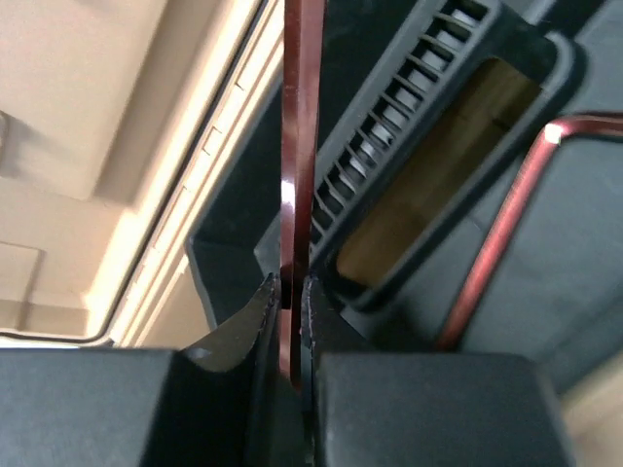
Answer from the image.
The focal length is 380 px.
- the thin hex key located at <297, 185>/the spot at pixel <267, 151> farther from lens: the spot at pixel <267, 151>
